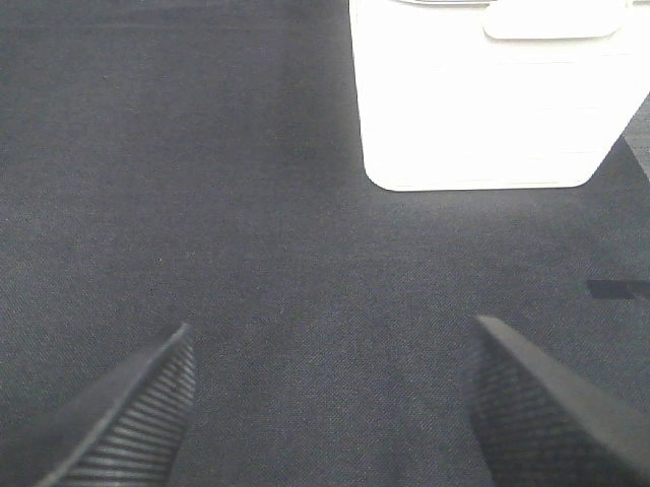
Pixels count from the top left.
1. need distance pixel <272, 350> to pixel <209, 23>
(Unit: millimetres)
Roughly 469 millimetres.
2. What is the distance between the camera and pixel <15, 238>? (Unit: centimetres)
Roughly 44.2 centimetres.
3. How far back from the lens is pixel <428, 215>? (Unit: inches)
Roughly 18.1 inches.
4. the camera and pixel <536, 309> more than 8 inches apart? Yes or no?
Yes.
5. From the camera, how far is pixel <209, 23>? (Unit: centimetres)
Roughly 66.3 centimetres.
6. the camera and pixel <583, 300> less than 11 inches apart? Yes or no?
No.
